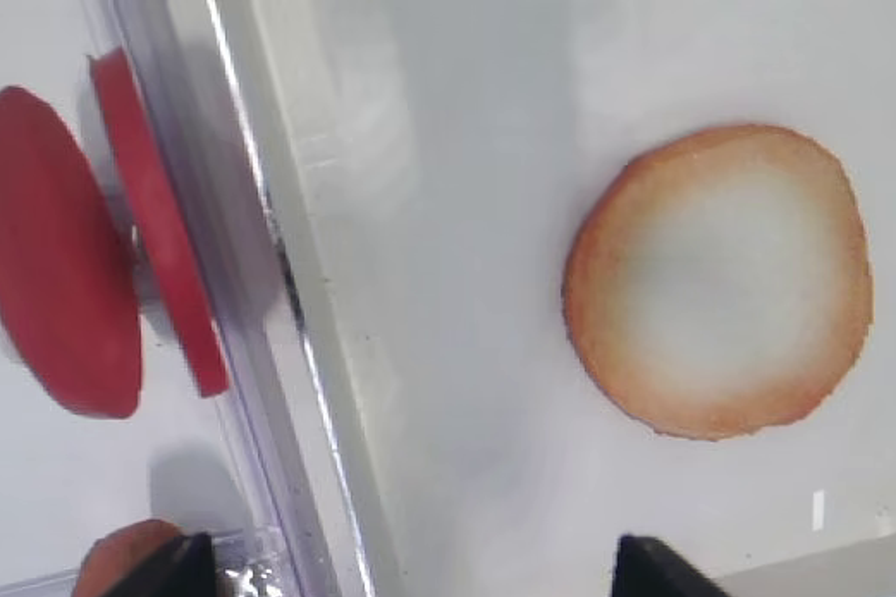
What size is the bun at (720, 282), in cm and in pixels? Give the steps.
True span ≈ 9.1 cm
Endpoints: (568, 323), (866, 245)
Apparent span = √((866 − 568)² + (323 − 245)²) = 308 px
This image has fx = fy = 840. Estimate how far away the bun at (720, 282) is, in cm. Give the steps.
Depth = focal length × true span / apparent span = 840 × 9.1 / 308 = 24.8 cm
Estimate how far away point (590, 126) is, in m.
0.253
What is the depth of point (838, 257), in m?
0.256
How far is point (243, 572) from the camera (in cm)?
28.6
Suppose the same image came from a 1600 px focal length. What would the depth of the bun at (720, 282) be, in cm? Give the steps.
Depth = focal length × true span / apparent span = 1600 × 9.1 / 308 = 47.3 cm
